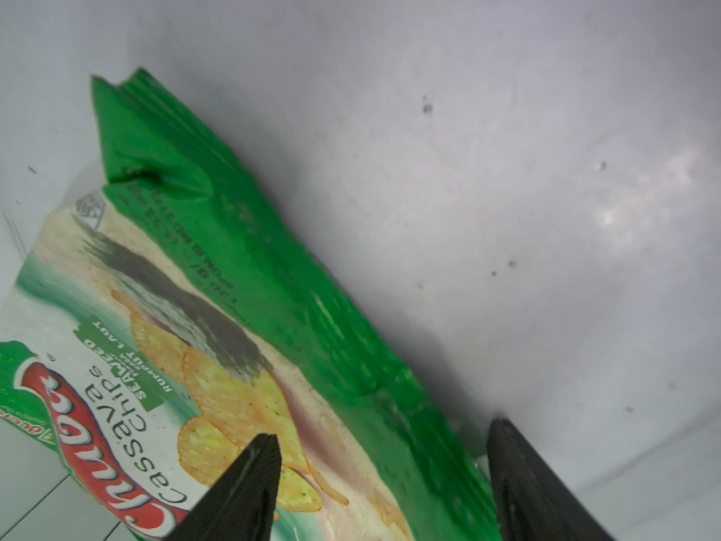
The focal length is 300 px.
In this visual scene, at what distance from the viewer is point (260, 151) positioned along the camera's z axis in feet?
0.231

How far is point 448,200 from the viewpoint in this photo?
0.206 ft

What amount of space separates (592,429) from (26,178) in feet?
0.606

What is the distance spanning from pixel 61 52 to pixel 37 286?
0.293 feet

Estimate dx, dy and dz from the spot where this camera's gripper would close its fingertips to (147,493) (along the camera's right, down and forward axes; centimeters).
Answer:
(-11.9, 6.4, 7.3)

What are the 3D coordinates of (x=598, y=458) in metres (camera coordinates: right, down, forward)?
(0.066, 0.049, 0.083)

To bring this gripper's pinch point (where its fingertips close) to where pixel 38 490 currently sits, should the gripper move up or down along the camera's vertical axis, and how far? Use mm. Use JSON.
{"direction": "down", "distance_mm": 142}

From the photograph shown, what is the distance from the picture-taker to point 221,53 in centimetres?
6.3

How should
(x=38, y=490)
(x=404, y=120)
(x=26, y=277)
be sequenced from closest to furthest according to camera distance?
(x=404, y=120), (x=26, y=277), (x=38, y=490)

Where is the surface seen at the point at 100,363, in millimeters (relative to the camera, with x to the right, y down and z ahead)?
(-112, 37, 132)

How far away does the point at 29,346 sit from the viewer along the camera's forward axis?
136 mm

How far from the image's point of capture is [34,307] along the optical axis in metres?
0.127

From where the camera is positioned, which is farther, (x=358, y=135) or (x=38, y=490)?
(x=38, y=490)

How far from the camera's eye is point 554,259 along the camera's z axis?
6.1cm

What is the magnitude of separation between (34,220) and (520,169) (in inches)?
6.18

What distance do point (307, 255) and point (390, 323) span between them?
1.10 inches

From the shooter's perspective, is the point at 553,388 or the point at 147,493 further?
the point at 147,493

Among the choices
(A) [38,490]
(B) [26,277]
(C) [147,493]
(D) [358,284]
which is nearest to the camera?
(D) [358,284]

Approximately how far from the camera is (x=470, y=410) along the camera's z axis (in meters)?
0.088

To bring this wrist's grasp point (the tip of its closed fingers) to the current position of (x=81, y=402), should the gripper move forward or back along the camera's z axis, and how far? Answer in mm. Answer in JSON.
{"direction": "forward", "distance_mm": 52}

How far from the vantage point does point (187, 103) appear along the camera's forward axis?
0.071 m

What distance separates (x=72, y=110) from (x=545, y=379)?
14.0 centimetres

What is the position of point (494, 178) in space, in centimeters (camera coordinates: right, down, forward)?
(2.6, -1.7, 5.8)

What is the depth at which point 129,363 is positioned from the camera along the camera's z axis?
0.406 ft

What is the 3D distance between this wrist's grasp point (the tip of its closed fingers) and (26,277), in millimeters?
142

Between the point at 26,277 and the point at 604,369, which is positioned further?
the point at 26,277

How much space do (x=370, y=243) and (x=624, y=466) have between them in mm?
90
